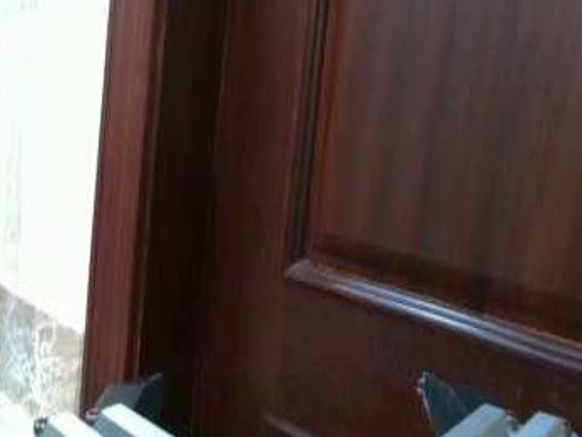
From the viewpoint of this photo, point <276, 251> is 61.8 centimeters away.
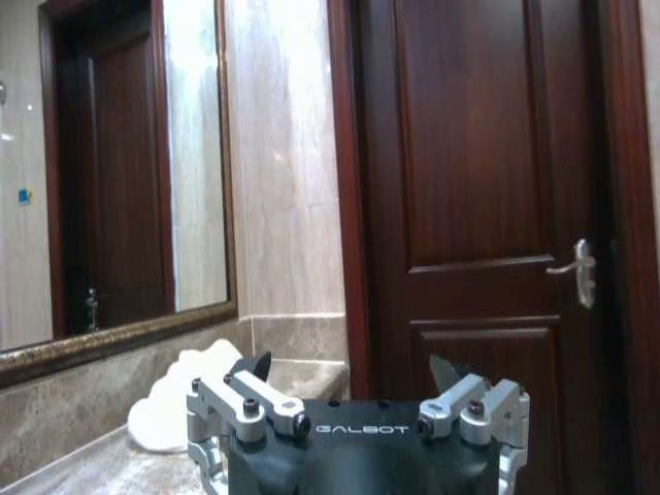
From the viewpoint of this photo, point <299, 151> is 119.2 centimeters away.
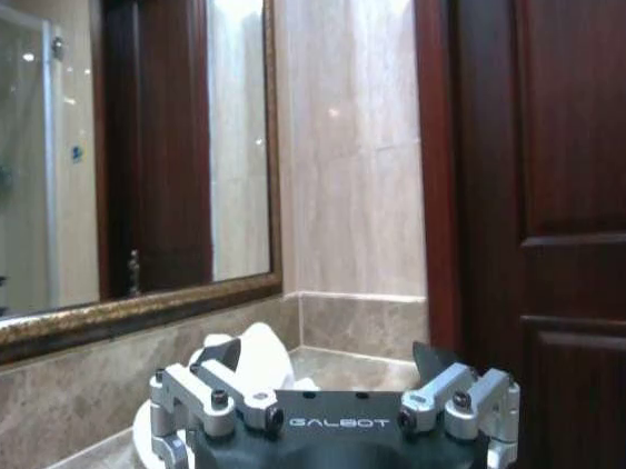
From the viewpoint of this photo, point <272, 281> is 94.1 centimeters away.
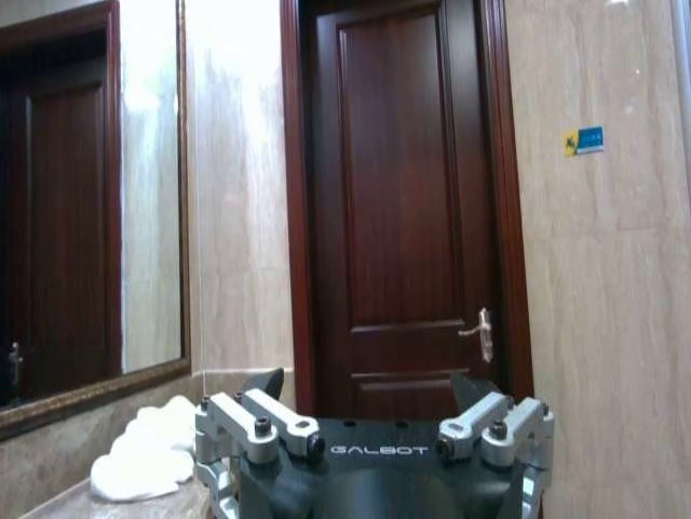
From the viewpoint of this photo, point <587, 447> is 111.7 centimeters away.
